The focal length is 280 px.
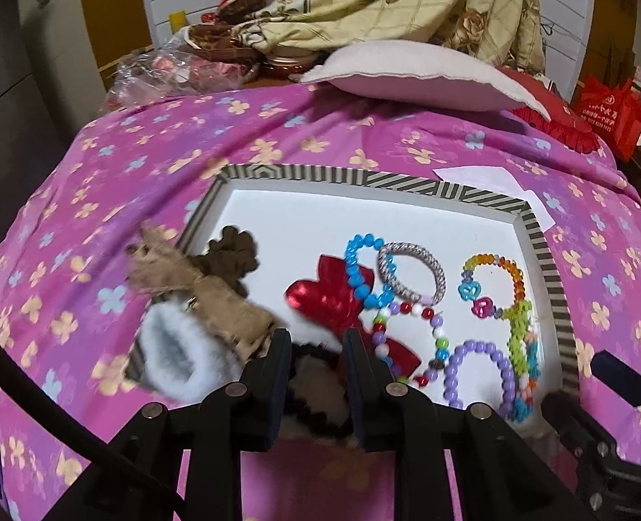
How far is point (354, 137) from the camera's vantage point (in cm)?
35.2

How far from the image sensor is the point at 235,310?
175 mm

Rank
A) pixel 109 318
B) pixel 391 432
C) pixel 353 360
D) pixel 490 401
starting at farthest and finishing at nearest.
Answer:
pixel 109 318 > pixel 490 401 > pixel 353 360 > pixel 391 432

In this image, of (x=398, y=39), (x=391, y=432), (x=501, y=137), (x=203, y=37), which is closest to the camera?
(x=391, y=432)

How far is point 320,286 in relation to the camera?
20.0 centimetres

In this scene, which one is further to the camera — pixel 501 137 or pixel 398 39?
pixel 398 39

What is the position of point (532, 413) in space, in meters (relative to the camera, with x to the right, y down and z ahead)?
(0.170, 0.121, 0.149)

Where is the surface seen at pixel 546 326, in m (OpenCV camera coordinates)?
(0.201, 0.058, 0.182)

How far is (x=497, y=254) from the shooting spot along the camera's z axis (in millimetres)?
240

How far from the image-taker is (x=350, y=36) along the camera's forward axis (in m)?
0.550

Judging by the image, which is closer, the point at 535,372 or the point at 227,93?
the point at 535,372

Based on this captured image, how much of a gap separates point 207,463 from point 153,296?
0.539 feet

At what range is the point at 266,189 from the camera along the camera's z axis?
292 mm

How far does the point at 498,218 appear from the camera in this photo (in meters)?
0.263

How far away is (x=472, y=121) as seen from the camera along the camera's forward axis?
39.1cm

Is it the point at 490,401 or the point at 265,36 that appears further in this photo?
the point at 265,36

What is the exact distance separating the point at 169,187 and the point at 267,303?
0.197 m

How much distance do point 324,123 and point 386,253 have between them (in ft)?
0.776

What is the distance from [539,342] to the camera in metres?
0.185

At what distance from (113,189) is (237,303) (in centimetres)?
33.6

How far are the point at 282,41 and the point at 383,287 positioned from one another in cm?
67.7

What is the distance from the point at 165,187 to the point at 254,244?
15.4 centimetres

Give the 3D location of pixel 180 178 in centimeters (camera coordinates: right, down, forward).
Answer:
(-16.9, -10.0, 29.8)
